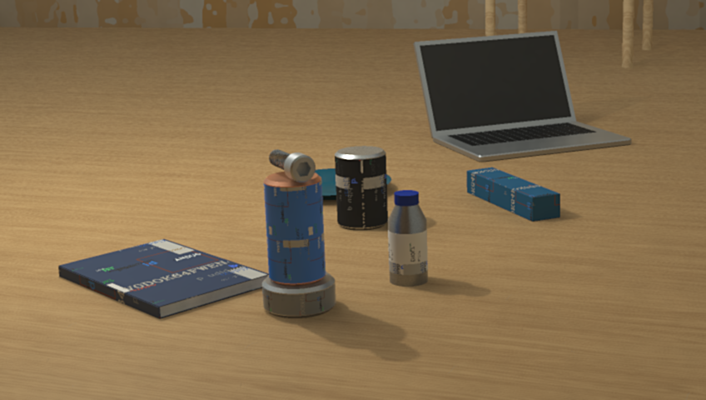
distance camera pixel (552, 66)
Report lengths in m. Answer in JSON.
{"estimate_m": 2.37}
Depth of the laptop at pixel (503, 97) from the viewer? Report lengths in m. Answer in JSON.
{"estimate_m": 2.32}
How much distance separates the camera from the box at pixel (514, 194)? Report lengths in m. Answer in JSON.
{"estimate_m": 1.72}
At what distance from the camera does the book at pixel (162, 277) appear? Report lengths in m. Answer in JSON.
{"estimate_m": 1.44}
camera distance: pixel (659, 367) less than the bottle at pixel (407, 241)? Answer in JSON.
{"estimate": true}
